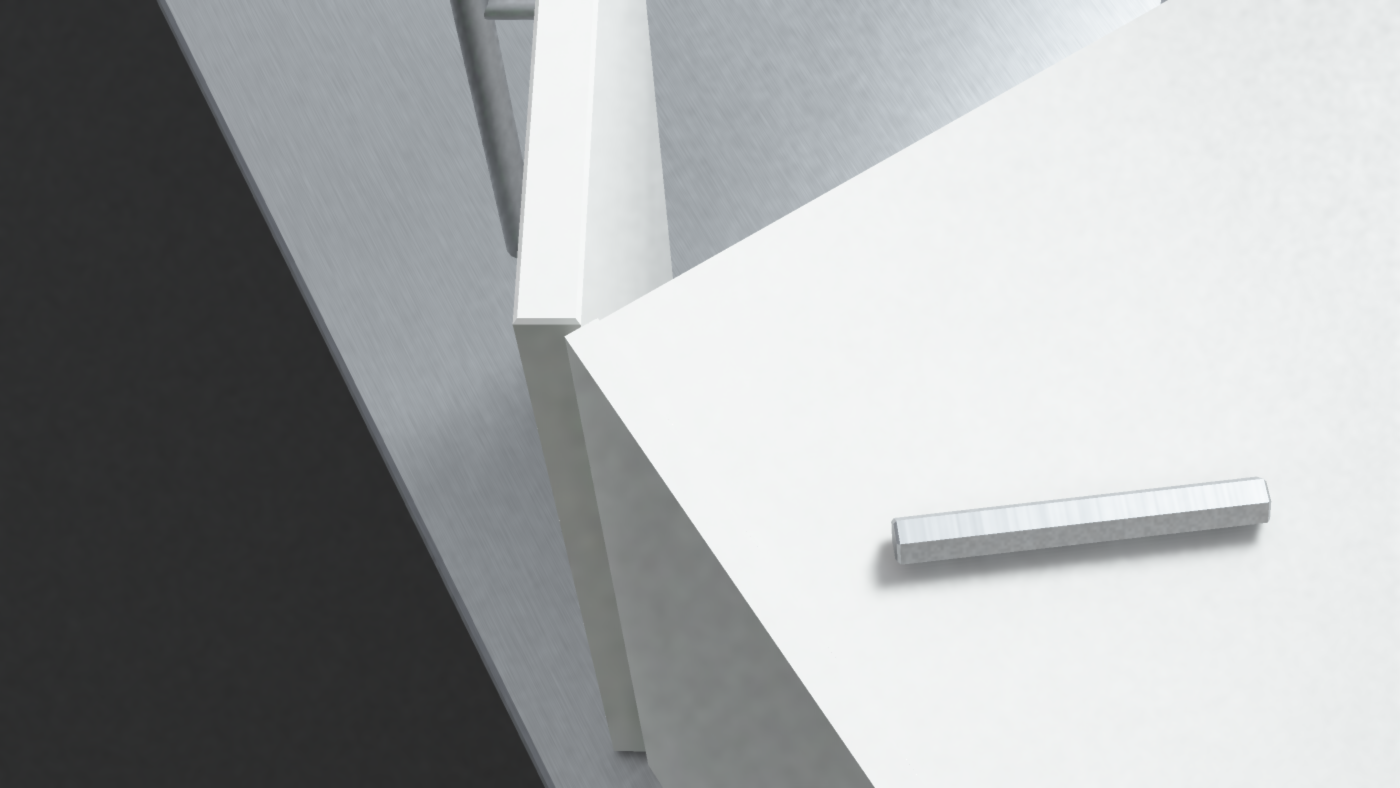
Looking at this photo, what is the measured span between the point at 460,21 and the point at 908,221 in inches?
7.29

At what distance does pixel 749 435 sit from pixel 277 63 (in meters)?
0.46

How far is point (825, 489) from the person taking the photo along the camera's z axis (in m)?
0.43

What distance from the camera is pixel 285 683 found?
1383 mm

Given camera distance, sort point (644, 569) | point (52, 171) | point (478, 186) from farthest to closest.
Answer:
point (52, 171)
point (478, 186)
point (644, 569)

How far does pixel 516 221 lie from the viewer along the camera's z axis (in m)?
0.68

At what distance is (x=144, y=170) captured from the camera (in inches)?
61.44

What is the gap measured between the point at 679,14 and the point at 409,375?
0.591 ft

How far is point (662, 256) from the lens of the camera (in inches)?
28.36

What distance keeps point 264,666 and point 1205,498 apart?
1052mm

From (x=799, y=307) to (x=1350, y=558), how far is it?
0.12 m

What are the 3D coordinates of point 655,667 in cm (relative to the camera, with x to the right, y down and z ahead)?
(-1.2, 7.2, 57.6)

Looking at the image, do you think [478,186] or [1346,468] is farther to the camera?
[478,186]

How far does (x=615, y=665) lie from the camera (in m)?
0.63

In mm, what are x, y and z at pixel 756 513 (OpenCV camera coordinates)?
(11, 23, 427)

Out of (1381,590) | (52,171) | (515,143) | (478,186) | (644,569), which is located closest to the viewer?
(1381,590)

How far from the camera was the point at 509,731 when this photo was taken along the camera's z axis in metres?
1.36

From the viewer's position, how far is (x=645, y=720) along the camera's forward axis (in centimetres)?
65.3

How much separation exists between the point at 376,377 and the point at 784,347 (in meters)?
0.35

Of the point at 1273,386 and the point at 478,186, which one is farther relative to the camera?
the point at 478,186

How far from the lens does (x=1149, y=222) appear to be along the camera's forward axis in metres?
0.45

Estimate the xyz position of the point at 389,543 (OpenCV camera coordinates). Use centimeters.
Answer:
(-20.1, 9.7, 142.4)

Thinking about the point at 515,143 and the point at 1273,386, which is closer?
the point at 1273,386
